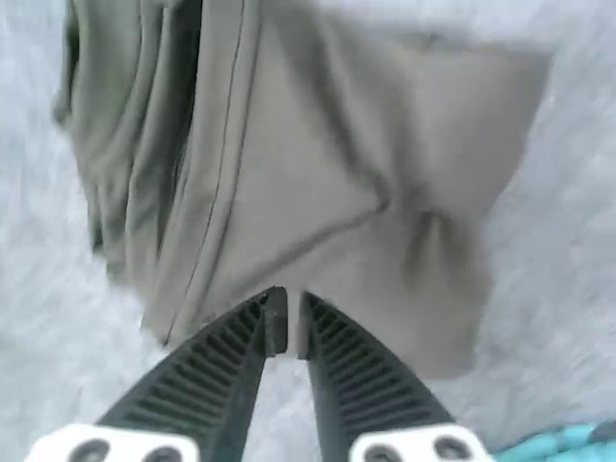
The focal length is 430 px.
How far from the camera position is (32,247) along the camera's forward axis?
192 mm

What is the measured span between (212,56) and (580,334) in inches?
8.65

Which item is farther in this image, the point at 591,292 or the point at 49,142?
the point at 591,292

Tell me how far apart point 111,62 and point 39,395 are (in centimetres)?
16.2

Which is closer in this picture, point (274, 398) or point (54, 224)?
point (54, 224)

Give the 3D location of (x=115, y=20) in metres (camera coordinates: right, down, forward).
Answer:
(-0.079, -0.082, 0.169)

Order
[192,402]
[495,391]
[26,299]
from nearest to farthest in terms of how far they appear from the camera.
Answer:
[192,402] < [26,299] < [495,391]

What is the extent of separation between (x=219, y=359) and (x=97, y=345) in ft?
0.457

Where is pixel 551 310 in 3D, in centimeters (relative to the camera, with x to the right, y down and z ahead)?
(11.7, 3.9, 21.8)

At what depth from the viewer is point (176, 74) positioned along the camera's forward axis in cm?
17.5

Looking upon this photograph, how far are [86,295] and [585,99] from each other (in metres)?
0.241

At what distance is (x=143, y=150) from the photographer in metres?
0.181

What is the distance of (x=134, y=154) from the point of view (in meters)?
0.184

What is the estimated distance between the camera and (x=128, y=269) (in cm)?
19.7

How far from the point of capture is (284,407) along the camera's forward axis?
22.5 cm

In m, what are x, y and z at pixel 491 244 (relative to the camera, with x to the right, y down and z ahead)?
(0.082, 0.006, 0.206)

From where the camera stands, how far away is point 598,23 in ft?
0.605

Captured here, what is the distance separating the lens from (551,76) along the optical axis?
0.189 meters

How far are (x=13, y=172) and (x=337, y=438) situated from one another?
178 mm

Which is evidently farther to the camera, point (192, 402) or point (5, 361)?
point (5, 361)

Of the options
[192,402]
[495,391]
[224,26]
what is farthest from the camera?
[495,391]

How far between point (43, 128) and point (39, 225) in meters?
0.042

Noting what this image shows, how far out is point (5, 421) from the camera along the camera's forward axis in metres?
0.215
